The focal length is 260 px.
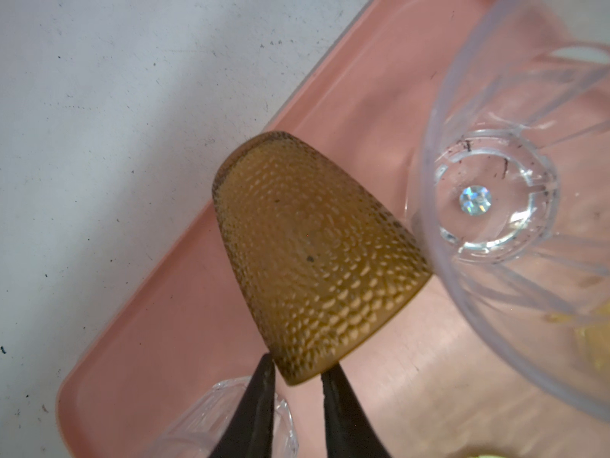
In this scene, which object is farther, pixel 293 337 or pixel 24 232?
pixel 24 232

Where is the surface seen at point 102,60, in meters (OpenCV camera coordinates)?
(-0.149, -0.115, 0.182)

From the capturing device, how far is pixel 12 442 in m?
0.229

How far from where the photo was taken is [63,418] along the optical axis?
196 millimetres

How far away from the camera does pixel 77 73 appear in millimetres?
188

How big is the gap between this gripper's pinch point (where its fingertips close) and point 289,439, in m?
0.097

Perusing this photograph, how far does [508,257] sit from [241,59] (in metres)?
0.180

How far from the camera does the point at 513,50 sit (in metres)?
0.122

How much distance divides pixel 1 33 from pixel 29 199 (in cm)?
13.2

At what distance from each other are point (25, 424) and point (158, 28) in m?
0.331

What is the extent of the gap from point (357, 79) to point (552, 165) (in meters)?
0.100

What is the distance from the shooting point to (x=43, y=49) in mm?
195

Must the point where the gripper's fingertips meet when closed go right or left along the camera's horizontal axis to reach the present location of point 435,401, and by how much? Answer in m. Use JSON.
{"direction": "right", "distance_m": 0.072}

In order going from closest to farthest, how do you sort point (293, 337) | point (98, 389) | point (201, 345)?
1. point (293, 337)
2. point (201, 345)
3. point (98, 389)

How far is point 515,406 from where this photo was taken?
0.429ft

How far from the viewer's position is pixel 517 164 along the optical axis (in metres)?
0.124

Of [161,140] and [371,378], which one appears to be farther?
[161,140]

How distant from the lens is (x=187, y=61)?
166mm

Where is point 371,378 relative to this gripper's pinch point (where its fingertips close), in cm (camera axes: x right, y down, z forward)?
(4.1, 2.8, 5.1)

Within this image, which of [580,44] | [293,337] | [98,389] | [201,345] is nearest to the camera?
[293,337]

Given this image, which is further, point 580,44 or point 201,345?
point 201,345

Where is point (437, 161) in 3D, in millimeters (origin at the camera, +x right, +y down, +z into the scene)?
(67, -32, 132)

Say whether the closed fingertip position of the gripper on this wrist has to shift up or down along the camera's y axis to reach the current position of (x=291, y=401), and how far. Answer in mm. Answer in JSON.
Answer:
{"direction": "down", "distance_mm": 49}

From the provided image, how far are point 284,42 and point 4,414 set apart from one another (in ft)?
1.244

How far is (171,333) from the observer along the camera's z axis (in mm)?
177

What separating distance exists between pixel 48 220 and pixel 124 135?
0.099 meters

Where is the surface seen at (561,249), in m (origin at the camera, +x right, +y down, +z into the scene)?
(0.119, 0.009, 0.123)
